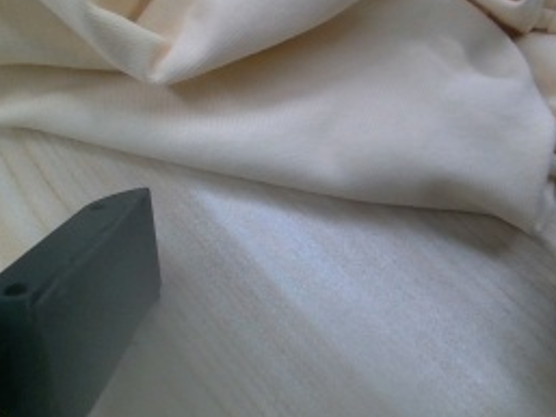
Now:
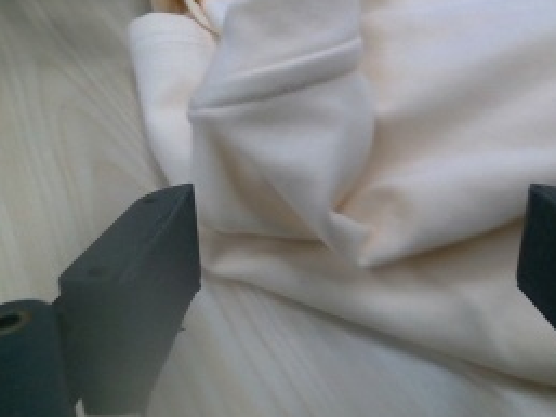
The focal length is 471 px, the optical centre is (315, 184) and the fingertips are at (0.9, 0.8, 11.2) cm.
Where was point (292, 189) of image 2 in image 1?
out of view
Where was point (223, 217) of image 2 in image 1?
out of view
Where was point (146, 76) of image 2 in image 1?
out of view
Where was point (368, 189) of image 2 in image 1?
out of view
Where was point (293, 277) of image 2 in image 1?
[85, 115]
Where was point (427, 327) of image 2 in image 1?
[247, 155]
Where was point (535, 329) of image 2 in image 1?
[367, 143]
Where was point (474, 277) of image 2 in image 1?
[300, 91]
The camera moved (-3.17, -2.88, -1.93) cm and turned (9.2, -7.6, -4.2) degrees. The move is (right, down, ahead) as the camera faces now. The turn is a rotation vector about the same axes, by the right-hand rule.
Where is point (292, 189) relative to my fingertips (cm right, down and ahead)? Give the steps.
Match in image 1: out of view, so can't triangulate
Depth by eye ≈ 12.0 cm
Right of the camera = (x − centre x) × depth ÷ focal length = (292 − 315) × 12.0 ÷ 471 = -0.6 cm
Down from the camera = (y − centre y) × depth ÷ focal length = (189 − 184) × 12.0 ÷ 471 = 0.1 cm
Offset = (right, down, depth) − fingertips = (-0.6, 0.1, 12.0) − (0.9, 0.8, 11.2) = (-1.5, -0.7, 0.8) cm
Would the fingertips close on that exact spot? maybe
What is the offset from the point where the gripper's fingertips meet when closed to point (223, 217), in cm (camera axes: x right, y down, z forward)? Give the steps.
Match in image 1: out of view, so can't triangulate
Depth by eye ≈ 13.4 cm
Right of the camera = (x − centre x) × depth ÷ focal length = (223 − 315) × 13.4 ÷ 471 = -2.6 cm
Down from the camera = (y − centre y) × depth ÷ focal length = (217 − 184) × 13.4 ÷ 471 = 0.9 cm
Offset = (right, down, depth) − fingertips = (-2.6, 0.9, 13.4) − (0.9, 0.8, 11.2) = (-3.5, 0.1, 2.2) cm
Would the fingertips close on that exact spot? no
